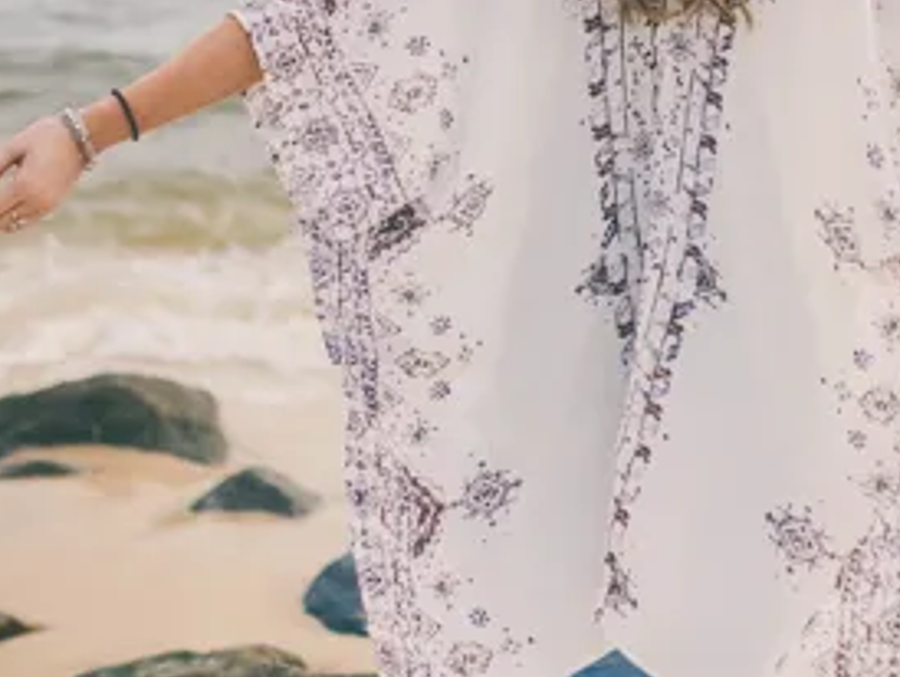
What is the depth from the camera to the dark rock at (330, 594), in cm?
440.2
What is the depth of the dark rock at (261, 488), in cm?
502.0
